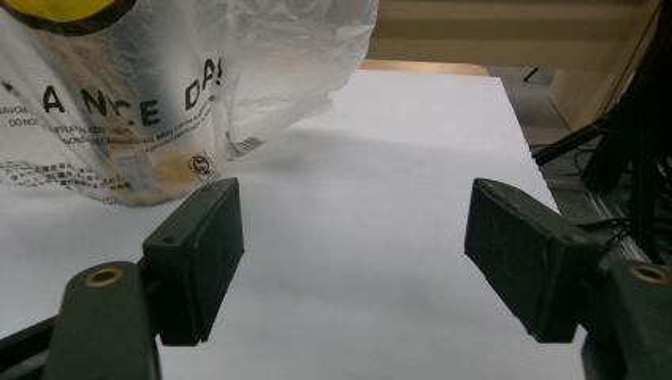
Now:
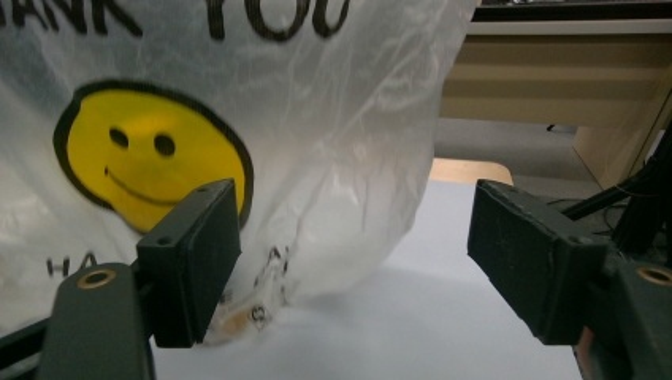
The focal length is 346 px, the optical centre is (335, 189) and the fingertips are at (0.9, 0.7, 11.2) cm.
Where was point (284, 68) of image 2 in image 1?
out of view
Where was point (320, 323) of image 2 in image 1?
[272, 182]
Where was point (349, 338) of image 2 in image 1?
[306, 193]
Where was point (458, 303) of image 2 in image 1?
[430, 164]
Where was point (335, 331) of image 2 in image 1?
[290, 188]
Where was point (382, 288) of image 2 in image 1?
[343, 154]
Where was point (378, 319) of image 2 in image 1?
[337, 177]
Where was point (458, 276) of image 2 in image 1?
[431, 143]
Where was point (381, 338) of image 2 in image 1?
[340, 192]
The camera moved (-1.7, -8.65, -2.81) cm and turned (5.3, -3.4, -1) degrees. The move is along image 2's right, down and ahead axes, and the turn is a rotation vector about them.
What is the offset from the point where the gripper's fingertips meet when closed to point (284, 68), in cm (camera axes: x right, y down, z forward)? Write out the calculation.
Same point in image 1: out of view, so can't triangulate
Depth by eye: about 14.9 cm
Right of the camera = (x - centre x) * depth / focal length = (284 - 335) * 14.9 / 346 = -2.2 cm
Down from the camera = (y - centre y) * depth / focal length = (68 - 189) * 14.9 / 346 = -5.2 cm
Offset = (right, down, depth) - fingertips = (-2.2, -5.2, 14.9) - (0.9, 0.7, 11.2) = (-3.1, -5.9, 3.7) cm
Would closing now pinch that exact spot? no
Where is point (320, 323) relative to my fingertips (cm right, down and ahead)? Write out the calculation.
Same point in image 1: (272, 182)
Lens distortion: small
Corrected for the turn = (272, 182) rotated by (-5.3, 3.4, 1) degrees = (293, 213)
Parallax in y = 213 - 323 = -110 px
Pixels from centre = 213 - 189 = 24 px
Depth = (focal length * move down - pixels from centre * move ahead) / parallax = (346 * (-8.65) - 24 * (-2.81)) / (-110) = (-2992.9 - (-67.44)) / (-110) = -2925.46 / (-110) = 26.6 cm
Right of the camera = (x - centre x) * depth / focal length = (320 - 335) * 26.6 / 346 = -1.2 cm
Down from the camera = (y - centre y) * depth / focal length = (323 - 189) * 26.6 / 346 = 10.3 cm
Offset = (right, down, depth) - fingertips = (-1.2, 10.3, 26.6) - (0.9, 0.7, 11.2) = (-2.1, 9.6, 15.4) cm
Would closing now pinch that exact spot? no
